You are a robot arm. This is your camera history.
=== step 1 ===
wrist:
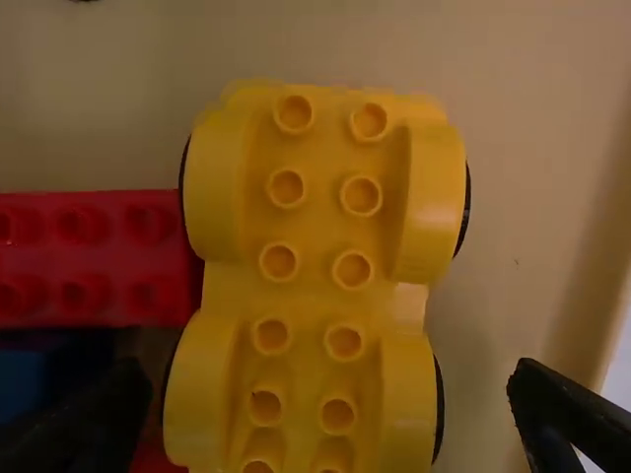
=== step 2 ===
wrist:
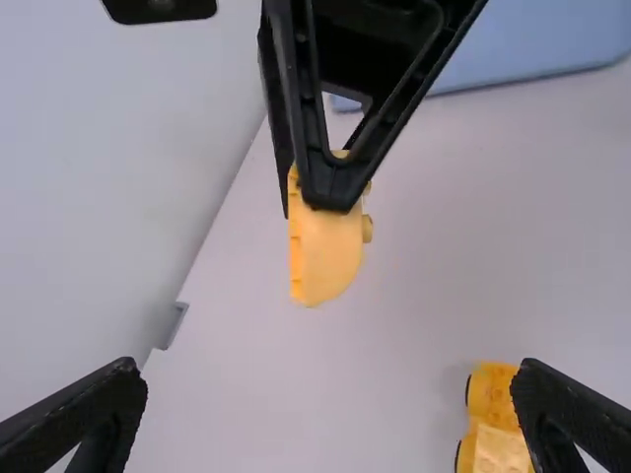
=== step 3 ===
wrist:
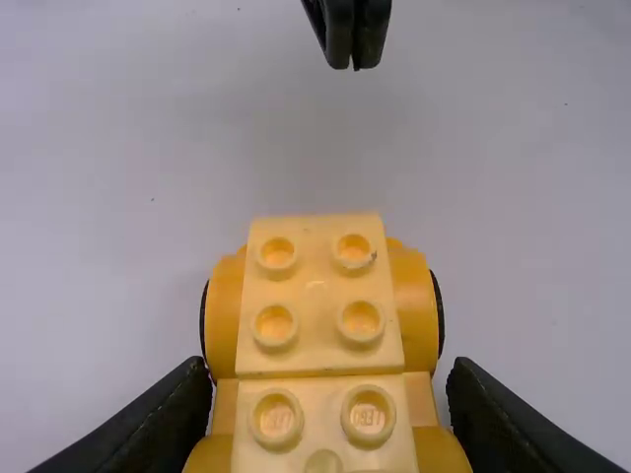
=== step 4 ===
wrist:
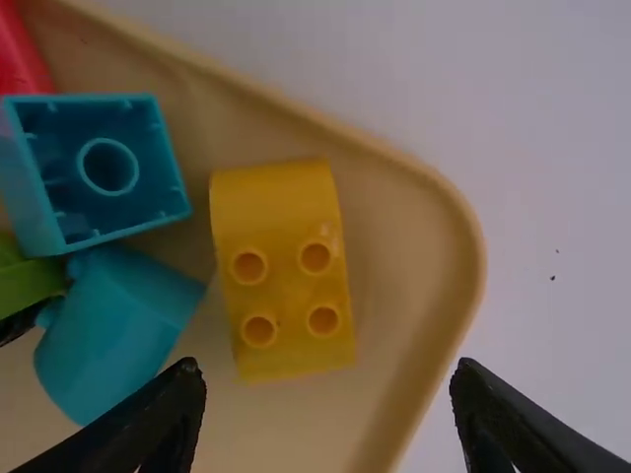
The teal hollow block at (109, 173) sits 4 inches from the camera.
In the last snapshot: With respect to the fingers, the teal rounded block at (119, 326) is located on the left.
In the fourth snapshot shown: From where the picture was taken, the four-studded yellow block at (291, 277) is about 4 inches away.
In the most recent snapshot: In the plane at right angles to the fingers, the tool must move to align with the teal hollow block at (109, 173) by 2 inches left and 2 inches up.
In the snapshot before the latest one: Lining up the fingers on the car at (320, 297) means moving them 0 inches left and 1 inch up.
